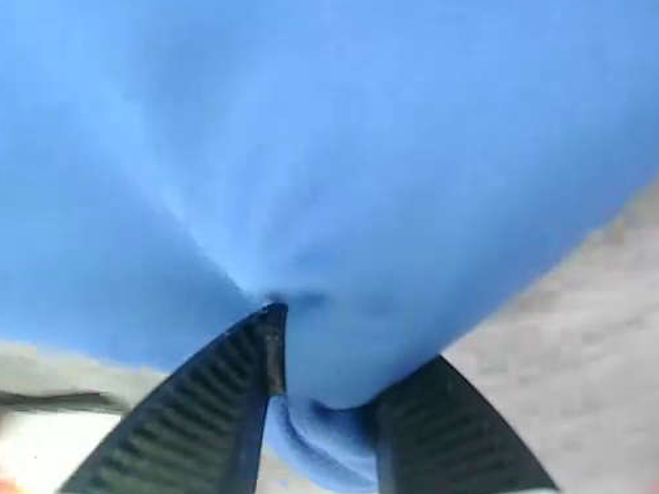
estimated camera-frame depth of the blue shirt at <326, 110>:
116mm
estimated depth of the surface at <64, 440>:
241mm
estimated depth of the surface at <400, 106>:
112mm
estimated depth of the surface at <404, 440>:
94mm
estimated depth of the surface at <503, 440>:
92mm
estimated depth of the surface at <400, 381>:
111mm
